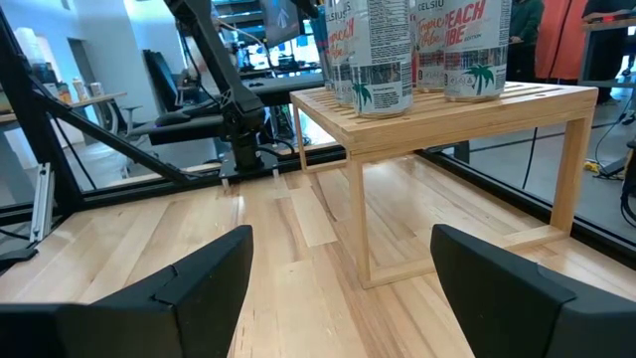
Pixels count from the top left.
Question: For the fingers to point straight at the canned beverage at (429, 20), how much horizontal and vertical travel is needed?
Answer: right 4.8 inches; up 3.9 inches

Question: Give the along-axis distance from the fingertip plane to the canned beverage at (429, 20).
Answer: 12.4 inches

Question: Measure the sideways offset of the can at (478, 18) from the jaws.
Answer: right 5.3 inches

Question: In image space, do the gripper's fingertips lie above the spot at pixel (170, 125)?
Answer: no

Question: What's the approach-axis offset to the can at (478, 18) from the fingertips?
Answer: 8.7 inches

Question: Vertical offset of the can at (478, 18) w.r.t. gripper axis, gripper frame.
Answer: up 3.6 inches

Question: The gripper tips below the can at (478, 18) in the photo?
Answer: yes

